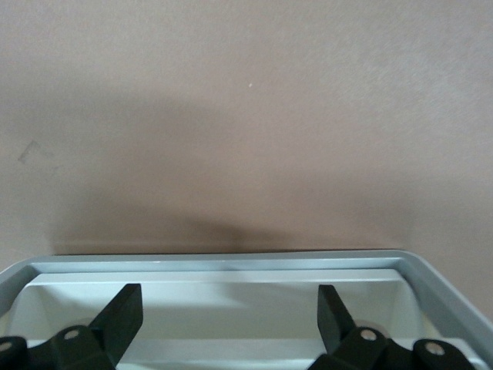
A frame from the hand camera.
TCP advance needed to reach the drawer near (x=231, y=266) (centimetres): 4
